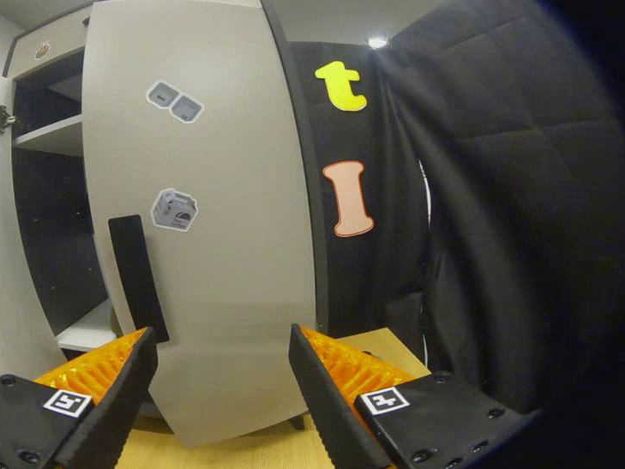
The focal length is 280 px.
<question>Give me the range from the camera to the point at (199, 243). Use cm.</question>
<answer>29.8 centimeters</answer>
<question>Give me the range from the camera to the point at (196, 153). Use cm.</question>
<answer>28.0 centimeters</answer>
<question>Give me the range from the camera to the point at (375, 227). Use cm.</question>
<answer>111.8 centimeters</answer>
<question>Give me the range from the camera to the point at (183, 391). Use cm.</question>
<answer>32.2 centimeters</answer>
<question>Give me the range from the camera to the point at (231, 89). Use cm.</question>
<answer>28.2 centimeters</answer>
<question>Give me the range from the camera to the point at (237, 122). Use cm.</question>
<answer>29.2 centimeters</answer>
